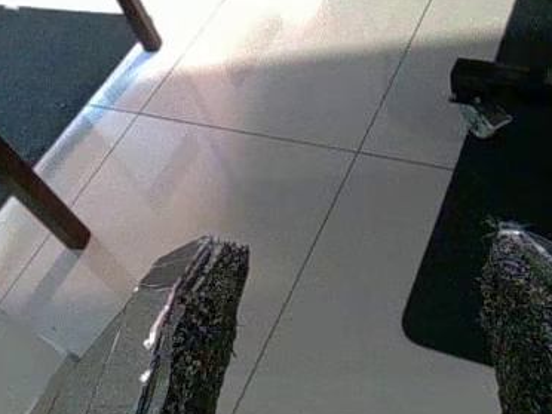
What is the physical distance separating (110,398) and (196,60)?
4.393 feet

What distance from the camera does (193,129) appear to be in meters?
1.226

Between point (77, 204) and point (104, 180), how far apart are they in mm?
69

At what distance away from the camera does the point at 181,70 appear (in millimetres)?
1345

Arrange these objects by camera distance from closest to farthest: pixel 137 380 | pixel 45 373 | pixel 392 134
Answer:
pixel 137 380, pixel 45 373, pixel 392 134

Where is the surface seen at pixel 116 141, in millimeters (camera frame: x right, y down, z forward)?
(-332, -137, 1269)

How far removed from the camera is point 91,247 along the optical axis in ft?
3.688

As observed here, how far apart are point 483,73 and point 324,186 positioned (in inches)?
12.84

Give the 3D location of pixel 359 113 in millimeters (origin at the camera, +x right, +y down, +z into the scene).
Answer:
(163, -178, 1130)

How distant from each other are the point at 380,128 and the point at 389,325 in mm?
385

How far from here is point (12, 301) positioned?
3.617 ft

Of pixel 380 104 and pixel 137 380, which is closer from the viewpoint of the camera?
pixel 137 380

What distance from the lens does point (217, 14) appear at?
4.689 ft

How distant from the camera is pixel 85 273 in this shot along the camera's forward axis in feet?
3.594

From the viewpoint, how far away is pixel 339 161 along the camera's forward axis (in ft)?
3.546

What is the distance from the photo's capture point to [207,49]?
1363mm

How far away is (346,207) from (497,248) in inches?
36.15

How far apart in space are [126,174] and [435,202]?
0.607 meters

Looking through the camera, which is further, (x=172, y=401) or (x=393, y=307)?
(x=393, y=307)

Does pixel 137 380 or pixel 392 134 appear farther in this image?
pixel 392 134

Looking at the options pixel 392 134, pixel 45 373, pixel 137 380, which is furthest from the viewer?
pixel 392 134

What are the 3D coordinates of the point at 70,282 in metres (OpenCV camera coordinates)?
(-0.365, 0.135, 1.091)

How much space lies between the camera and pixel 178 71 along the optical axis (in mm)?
1344
